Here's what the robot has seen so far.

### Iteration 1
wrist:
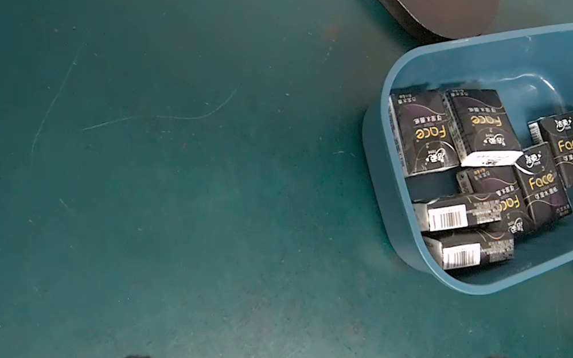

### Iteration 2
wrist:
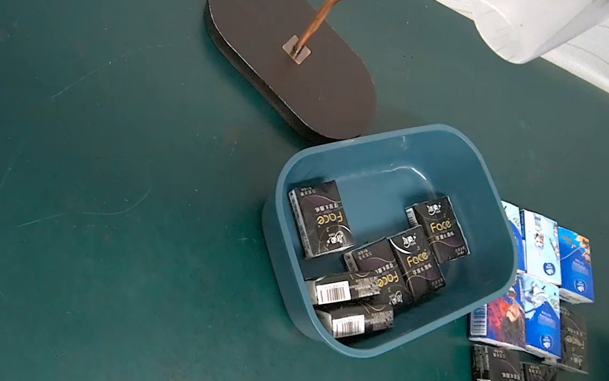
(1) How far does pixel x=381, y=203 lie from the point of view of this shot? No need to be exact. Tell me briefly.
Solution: Roughly 403 mm from the viewpoint.
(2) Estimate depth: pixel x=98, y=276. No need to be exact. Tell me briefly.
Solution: Approximately 259 mm.
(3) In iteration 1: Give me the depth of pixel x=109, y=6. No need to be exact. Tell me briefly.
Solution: Approximately 285 mm.
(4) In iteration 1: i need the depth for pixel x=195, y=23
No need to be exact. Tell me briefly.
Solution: About 294 mm.
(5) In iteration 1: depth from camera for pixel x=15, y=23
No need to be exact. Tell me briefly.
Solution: Around 272 mm.
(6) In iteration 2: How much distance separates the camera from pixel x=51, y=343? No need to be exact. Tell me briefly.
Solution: Estimated at 230 mm.
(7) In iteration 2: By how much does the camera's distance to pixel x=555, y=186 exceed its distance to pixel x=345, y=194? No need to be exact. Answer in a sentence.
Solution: It's 158 mm farther away.
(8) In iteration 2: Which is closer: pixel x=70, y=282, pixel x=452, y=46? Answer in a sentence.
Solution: The nearer one is pixel x=70, y=282.
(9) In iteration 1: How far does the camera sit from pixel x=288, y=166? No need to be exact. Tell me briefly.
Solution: Maybe 292 mm.
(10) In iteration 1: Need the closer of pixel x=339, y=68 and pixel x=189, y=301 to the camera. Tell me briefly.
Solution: Looks like pixel x=189, y=301.
